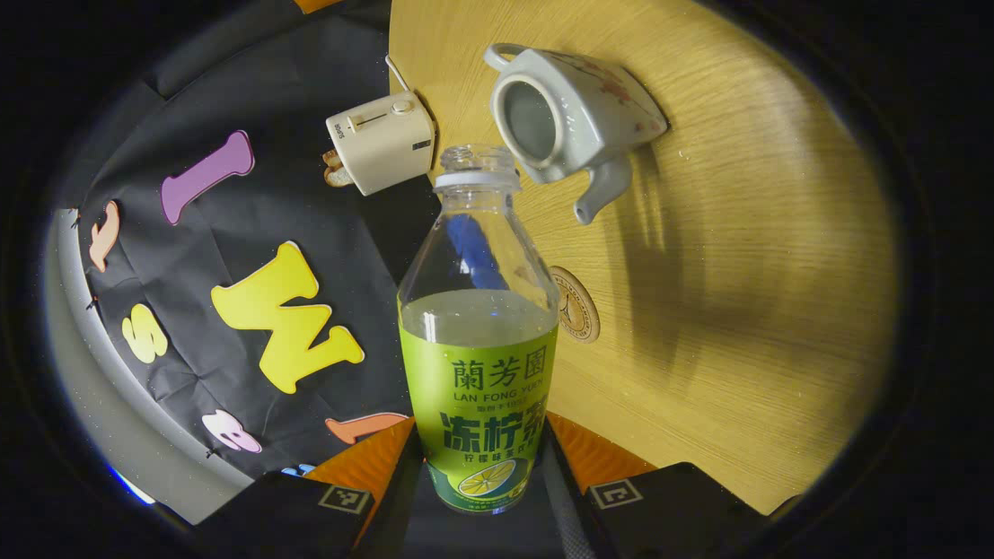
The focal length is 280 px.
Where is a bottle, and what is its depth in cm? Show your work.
Position in the image: (478, 297)
Opposite edges: (400, 324), (555, 334)
Size in the image = sqrt((555 - 400)^2 + (334 - 324)^2) = 155 px
Real size: about 4.9 cm
Distance from the camera = focal length * real size / size in the image = 280 * 4.9 / 155 = 8.9 cm
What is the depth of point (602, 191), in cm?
11.7
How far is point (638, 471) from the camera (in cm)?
7.0
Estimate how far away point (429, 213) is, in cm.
55.7
